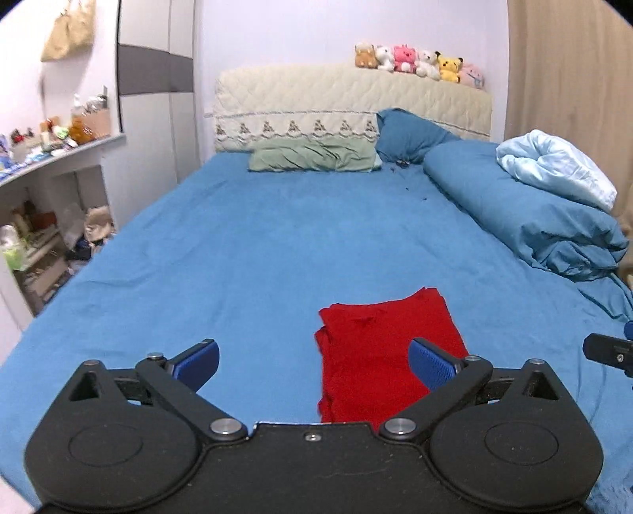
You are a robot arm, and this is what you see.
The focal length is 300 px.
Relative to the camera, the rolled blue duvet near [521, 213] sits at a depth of 25 inches.
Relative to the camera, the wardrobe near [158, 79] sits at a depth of 44 inches.
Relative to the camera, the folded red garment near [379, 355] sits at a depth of 16 inches.
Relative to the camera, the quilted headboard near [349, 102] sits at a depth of 61 inches.
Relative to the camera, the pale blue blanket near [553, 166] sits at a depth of 23 inches.
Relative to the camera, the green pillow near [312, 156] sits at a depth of 53 inches.
